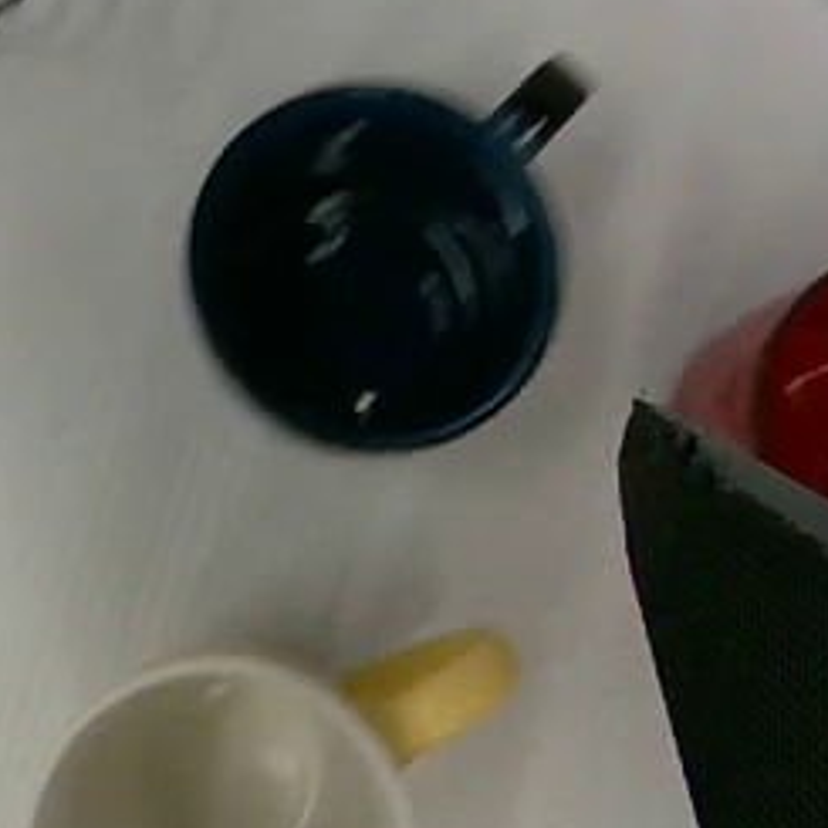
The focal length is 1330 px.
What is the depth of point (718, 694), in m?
0.12
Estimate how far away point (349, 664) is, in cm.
37.3
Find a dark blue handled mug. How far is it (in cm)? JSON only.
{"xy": [376, 268], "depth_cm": 38.3}
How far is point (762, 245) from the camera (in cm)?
39.7
